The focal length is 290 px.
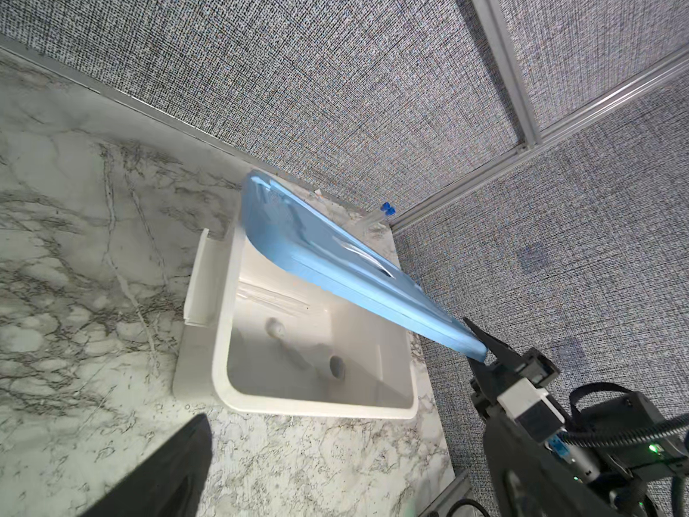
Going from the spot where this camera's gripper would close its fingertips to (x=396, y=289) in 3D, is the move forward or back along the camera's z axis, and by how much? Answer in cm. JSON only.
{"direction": "forward", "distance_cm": 20.7}

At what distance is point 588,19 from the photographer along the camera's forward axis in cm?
53.2

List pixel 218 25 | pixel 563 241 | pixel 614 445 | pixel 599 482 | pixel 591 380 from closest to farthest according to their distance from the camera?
pixel 614 445 → pixel 599 482 → pixel 218 25 → pixel 591 380 → pixel 563 241

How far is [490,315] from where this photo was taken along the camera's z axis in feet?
2.671

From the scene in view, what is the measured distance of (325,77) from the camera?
1.789ft

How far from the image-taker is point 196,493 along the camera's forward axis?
0.274 ft

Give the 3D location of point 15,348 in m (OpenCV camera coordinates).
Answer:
(-0.316, 0.081, 0.278)

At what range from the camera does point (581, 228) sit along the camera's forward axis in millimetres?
708

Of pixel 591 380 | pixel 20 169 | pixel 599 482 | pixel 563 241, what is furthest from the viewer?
pixel 563 241

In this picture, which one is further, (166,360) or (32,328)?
(166,360)

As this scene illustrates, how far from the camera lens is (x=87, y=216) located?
1.183ft

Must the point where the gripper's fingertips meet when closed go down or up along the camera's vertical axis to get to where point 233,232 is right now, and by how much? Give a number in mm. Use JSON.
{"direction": "up", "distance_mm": 78}

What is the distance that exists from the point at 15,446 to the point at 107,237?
8.36 inches

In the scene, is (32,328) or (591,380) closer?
(32,328)

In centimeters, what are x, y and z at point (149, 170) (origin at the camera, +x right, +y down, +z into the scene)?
(-29.6, -12.4, 44.3)

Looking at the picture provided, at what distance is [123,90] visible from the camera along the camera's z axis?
0.479 metres

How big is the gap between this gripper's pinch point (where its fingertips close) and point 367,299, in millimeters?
163

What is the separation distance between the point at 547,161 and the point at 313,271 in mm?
838

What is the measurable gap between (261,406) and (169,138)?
446 mm

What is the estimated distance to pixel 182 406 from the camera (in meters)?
0.359

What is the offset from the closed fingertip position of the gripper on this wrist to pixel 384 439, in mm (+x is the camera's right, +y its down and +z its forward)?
(84, 303, 506)

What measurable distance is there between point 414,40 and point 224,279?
503 millimetres

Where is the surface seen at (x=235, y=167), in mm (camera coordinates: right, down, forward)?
(-213, -166, 574)

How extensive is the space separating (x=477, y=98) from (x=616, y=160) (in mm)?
370

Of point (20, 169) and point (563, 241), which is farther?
point (563, 241)

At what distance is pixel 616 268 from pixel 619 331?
0.133 meters

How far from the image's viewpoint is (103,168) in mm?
396
